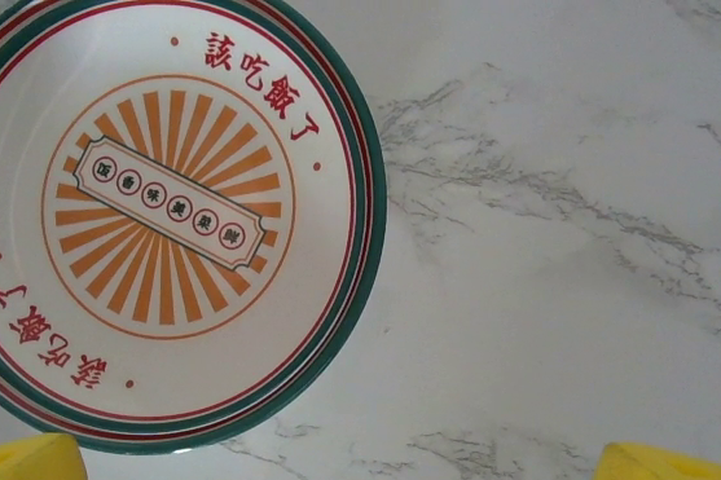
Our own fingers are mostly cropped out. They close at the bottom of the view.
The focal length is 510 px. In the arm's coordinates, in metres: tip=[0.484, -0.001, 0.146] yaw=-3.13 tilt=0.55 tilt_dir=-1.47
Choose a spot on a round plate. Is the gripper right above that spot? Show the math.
Round plate: pixel (152, 175)
Spot straight below the gripper: (355, 384)
Gap right in the image ≈ -0.087 m
Gap up in the image ≈ 0.089 m
Image right, in the arm's axes = (cos(yaw), sin(yaw)) = (cos(-3.13), sin(-3.13)) = (-1.000, -0.012)
Image up, in the arm's axes = (-sin(yaw), cos(yaw)) = (0.012, -1.000)
Move = gap right × image right + gap up × image up = -0.087 × (-1.000, -0.012) + 0.089 × (0.012, -1.000) = (0.088, -0.088) m
Target = tip + move = (0.484, -0.001) + (0.088, -0.088) = (0.572, -0.089) m
Length of the move = √(0.088² + (-0.088)²) = 0.124 m
Lined up (within 0.02 m)? 0.124 ≥ 0.02, so no
